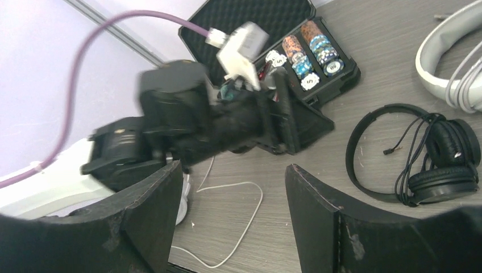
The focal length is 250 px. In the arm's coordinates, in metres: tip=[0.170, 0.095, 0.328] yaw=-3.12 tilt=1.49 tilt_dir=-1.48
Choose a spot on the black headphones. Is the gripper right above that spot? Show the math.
Black headphones: pixel (440, 159)
Spot straight below the gripper: (377, 245)
Offset right in the picture ≈ 0.113 m
Offset up in the picture ≈ 0.082 m
Picture right, in the arm's axes = (cos(yaw), sin(yaw)) = (cos(-3.12), sin(-3.12)) = (-1.000, -0.022)
Picture up, in the arm's axes = (-sin(yaw), cos(yaw)) = (0.022, -1.000)
Move = offset right * picture right + offset up * picture up = 0.113 * (-1.000, -0.022) + 0.082 * (0.022, -1.000) = (-0.111, -0.084) m
New position = tip + move = (0.170, 0.095) + (-0.111, -0.084) = (0.059, 0.011) m
Distance to move = sqrt((-0.111)^2 + (-0.084)^2) = 0.139 m
Lined up (within 0.02 m)? 0.139 >= 0.02, so no
